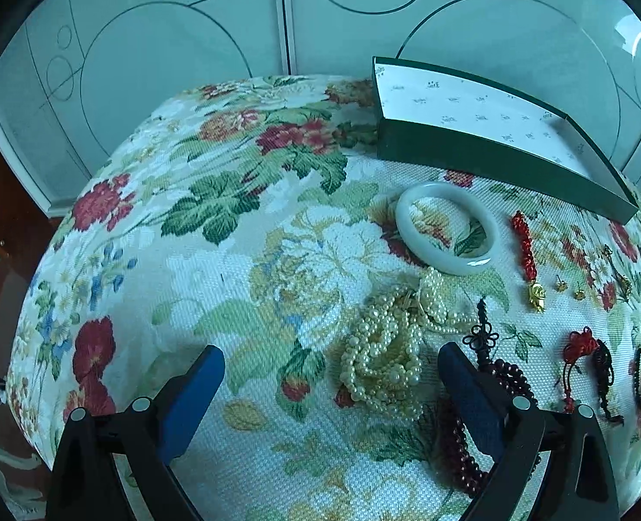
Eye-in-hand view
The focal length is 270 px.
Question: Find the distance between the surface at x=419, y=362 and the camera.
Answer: Seen from the camera, the surface at x=419, y=362 lies at a depth of 9.7 centimetres.

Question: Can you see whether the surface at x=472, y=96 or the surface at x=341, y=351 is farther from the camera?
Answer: Measured from the camera, the farther of the surface at x=472, y=96 and the surface at x=341, y=351 is the surface at x=472, y=96.

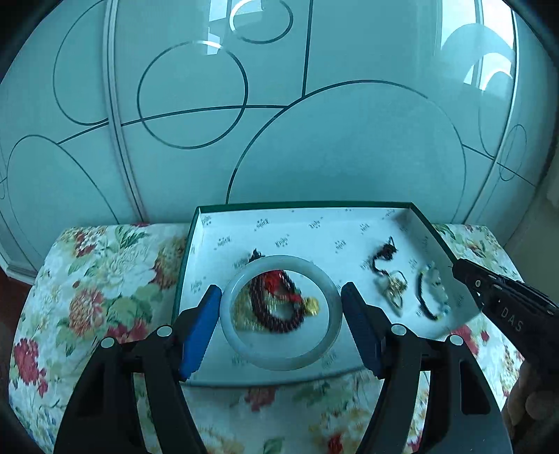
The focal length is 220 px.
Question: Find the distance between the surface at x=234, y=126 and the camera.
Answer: Seen from the camera, the surface at x=234, y=126 lies at a depth of 24.6 centimetres.

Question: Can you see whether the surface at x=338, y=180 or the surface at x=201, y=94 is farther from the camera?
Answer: Measured from the camera, the farther of the surface at x=338, y=180 and the surface at x=201, y=94 is the surface at x=338, y=180.

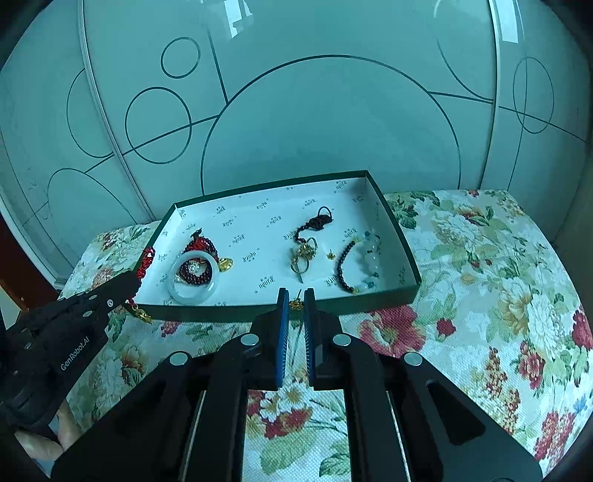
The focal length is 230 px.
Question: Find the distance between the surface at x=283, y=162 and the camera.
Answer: Seen from the camera, the surface at x=283, y=162 lies at a depth of 36.3 centimetres.

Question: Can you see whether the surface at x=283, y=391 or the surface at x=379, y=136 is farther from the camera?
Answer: Measured from the camera, the farther of the surface at x=283, y=391 and the surface at x=379, y=136 is the surface at x=379, y=136.

